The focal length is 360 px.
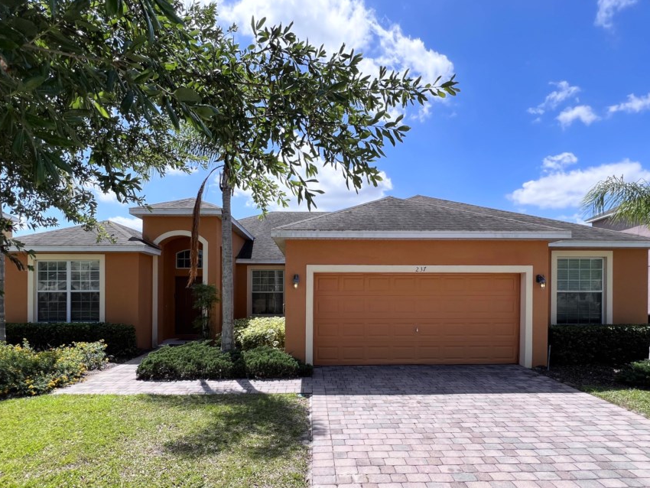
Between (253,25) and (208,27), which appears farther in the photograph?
(208,27)

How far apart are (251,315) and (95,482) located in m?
10.6

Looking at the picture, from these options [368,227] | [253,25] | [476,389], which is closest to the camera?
[253,25]

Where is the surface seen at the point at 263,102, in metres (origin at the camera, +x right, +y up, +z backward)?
(-0.66, 1.51, -3.98)

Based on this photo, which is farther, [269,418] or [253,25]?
[269,418]

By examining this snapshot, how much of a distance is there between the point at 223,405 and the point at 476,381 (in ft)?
17.7

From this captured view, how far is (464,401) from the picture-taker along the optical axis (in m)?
6.52

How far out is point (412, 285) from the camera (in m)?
9.24

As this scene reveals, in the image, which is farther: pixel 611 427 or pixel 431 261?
pixel 431 261

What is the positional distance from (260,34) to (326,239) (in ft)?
19.2

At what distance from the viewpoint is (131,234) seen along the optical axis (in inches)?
509

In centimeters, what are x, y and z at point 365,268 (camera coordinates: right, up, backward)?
(103, -63, -909)

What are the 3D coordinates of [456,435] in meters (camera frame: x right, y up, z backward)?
(1.92, -2.81, -5.09)

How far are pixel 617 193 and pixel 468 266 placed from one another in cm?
388

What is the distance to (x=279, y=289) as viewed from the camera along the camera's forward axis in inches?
577

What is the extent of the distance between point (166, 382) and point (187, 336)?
6.26m

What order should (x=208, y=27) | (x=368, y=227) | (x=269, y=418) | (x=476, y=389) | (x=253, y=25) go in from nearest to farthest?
(x=253, y=25), (x=208, y=27), (x=269, y=418), (x=476, y=389), (x=368, y=227)

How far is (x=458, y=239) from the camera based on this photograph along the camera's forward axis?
900 centimetres

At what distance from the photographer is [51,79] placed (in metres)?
2.40

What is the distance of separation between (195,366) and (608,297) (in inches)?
468

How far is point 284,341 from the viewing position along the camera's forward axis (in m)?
9.37

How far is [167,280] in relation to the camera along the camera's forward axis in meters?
13.7

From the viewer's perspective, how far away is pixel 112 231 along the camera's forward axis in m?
12.6
